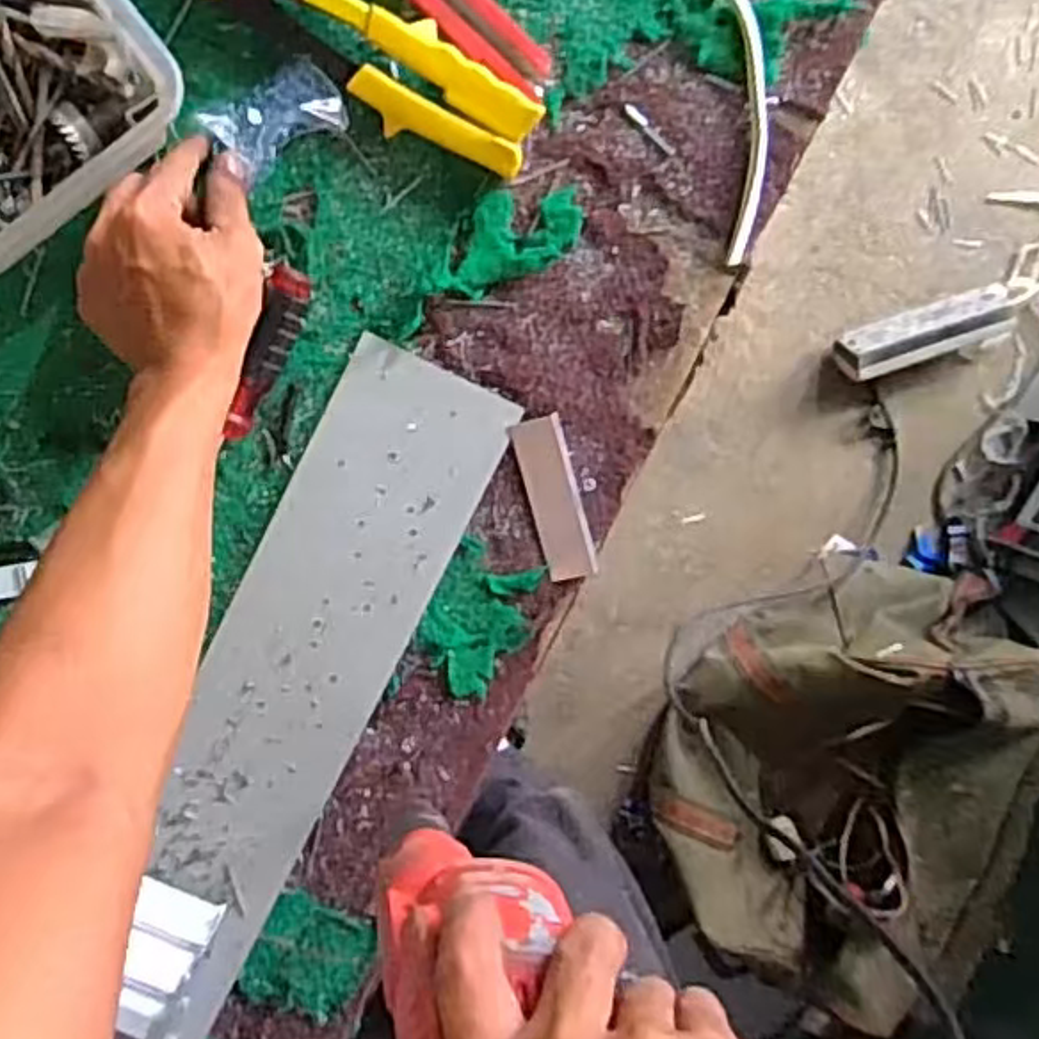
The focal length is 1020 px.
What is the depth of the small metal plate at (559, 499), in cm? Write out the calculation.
Edge pixels: (532, 418), (578, 582)
Actual span: about 9.8 cm
Span in pixels = sqrt((578 - 532)^2 + (582 - 418)^2) = 170 px
Depth = focal length * actual span / span in pixels = 1020 * 9.8 / 170 = 58.8 cm
